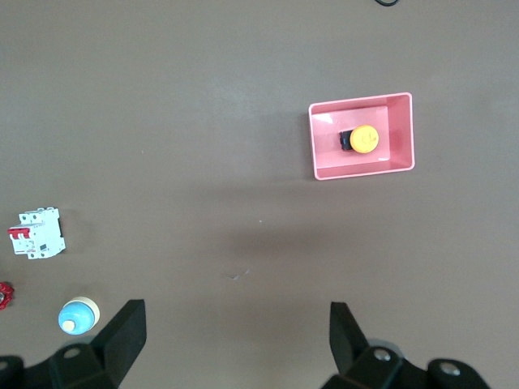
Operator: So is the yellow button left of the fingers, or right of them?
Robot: right
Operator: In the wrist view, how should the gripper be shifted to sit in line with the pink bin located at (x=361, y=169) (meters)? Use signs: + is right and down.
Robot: 0.166, -0.062
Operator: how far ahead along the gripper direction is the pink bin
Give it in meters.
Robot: 0.323
